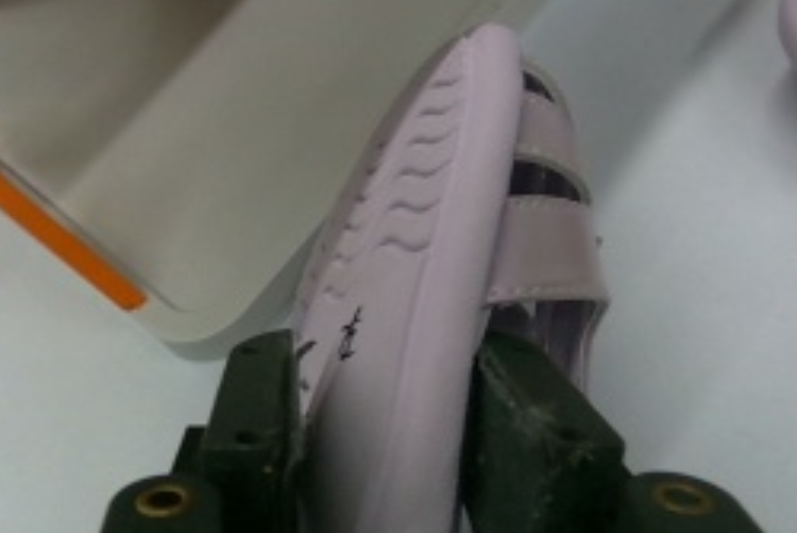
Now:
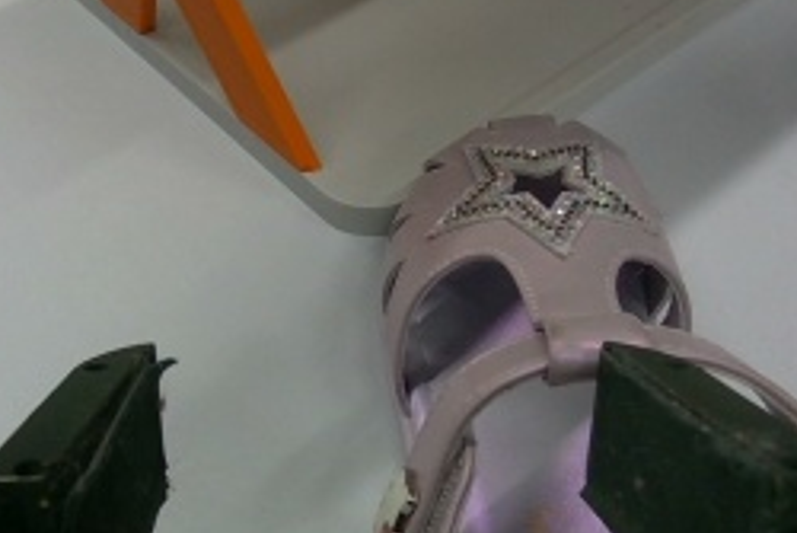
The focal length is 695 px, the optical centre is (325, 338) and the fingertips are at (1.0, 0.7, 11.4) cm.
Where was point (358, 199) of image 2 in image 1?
[194, 330]
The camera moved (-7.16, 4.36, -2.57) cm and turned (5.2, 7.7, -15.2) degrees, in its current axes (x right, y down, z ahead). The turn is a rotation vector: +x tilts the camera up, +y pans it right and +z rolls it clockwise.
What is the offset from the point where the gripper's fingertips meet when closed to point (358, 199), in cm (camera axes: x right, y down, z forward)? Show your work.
In image 1: (194, 330)
Lens distortion: small
With the camera's turn undone = (194, 330) rotated by (-5.2, -7.7, 15.2) degrees = (94, 345)
Parallax in x = 94 - 358 = -264 px
Pixels from centre = 94 - 325 = -231 px
Depth = (focal length × move right - pixels from centre × move ahead) / parallax = (695 × (-7.16) - (-231) × (-2.57)) / (-264) = (-4976.2 - 593.67) / (-264) = -5569.87 / (-264) = 21.1 cm
Right of the camera = (x - centre x) × depth / focal length = (358 - 325) × 21.1 / 695 = 1.0 cm
Down from the camera = (y - centre y) × depth / focal length = (199 - 338) × 21.1 / 695 = -4.2 cm
Offset = (right, down, depth) - fingertips = (1.0, -4.2, 21.1) - (1.0, 0.7, 11.4) = (0.0, -4.9, 9.7) cm
Between the fingers? no
